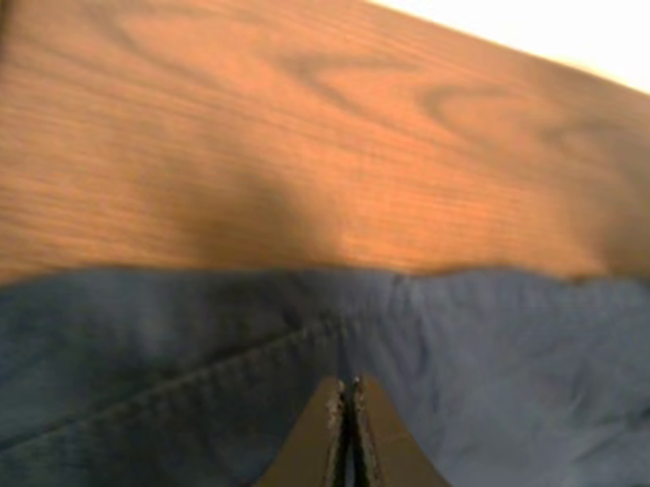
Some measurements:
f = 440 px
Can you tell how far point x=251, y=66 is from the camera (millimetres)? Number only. 262
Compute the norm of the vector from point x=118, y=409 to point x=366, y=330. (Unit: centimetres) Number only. 10.3
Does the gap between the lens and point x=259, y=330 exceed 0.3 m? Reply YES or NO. NO
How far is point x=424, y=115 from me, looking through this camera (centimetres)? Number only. 29.1
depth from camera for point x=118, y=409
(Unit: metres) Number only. 0.157
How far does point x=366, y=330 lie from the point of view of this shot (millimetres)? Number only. 202
